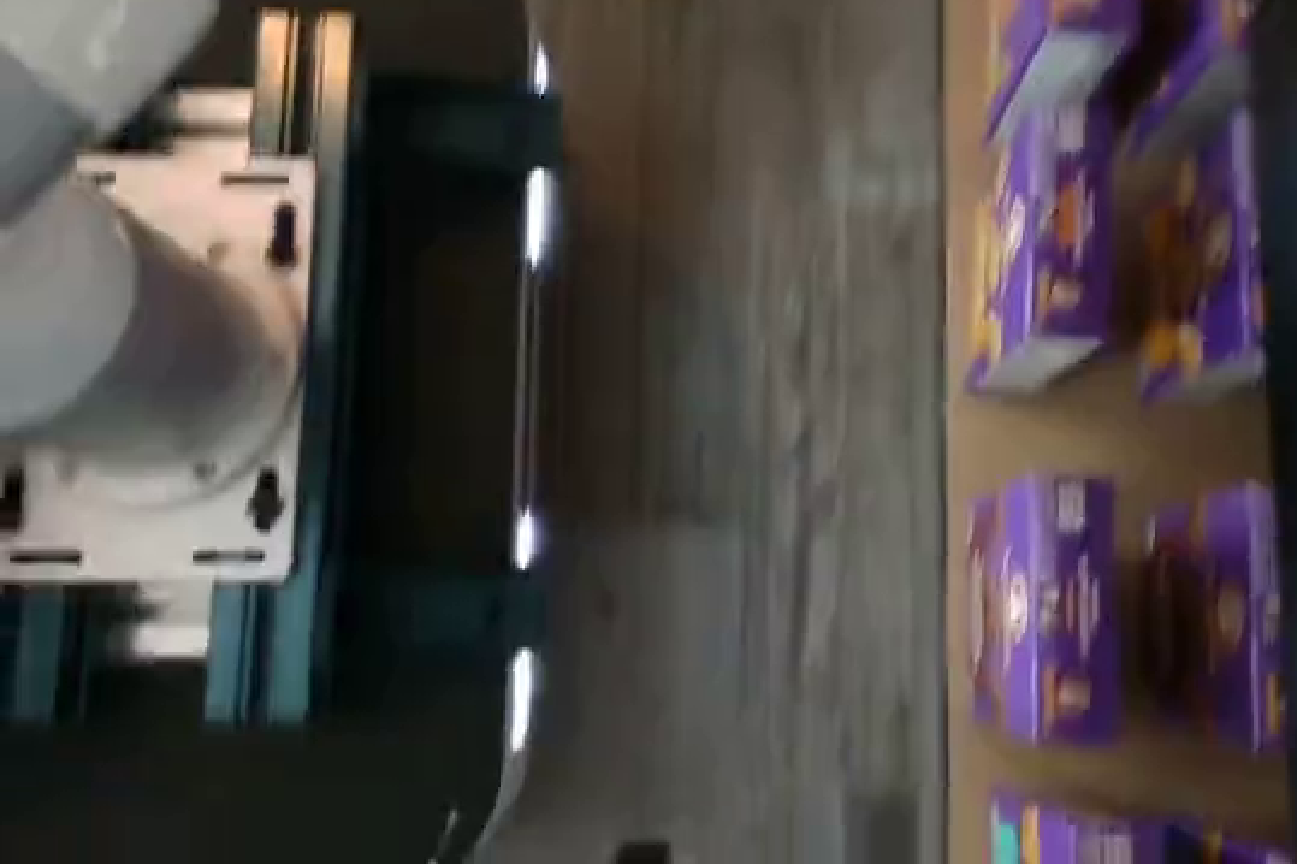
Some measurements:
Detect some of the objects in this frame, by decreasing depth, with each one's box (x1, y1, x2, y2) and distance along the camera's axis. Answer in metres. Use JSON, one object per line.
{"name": "purple box", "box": [1141, 111, 1263, 400], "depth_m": 0.869}
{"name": "purple box", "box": [1145, 481, 1285, 751], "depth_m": 0.836}
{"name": "purple box", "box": [967, 99, 1114, 392], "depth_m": 0.801}
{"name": "purple box", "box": [970, 477, 1124, 744], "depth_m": 0.763}

